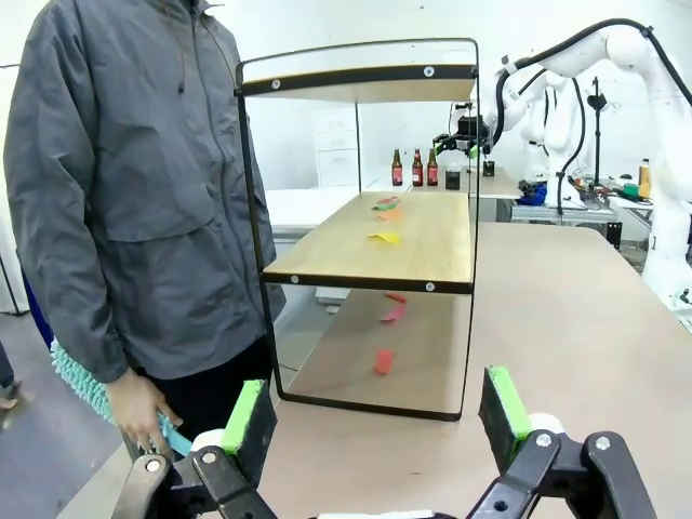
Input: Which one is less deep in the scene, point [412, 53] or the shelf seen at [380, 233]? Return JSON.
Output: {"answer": "point [412, 53]"}
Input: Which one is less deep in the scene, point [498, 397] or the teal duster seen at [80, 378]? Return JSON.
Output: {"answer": "point [498, 397]"}
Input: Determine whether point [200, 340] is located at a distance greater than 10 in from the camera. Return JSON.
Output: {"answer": true}
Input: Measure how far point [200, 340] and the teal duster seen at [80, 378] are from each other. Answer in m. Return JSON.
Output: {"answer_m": 0.239}
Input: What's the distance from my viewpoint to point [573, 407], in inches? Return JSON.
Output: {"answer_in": 14.8}
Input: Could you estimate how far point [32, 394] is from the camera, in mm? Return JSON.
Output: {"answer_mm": 1503}
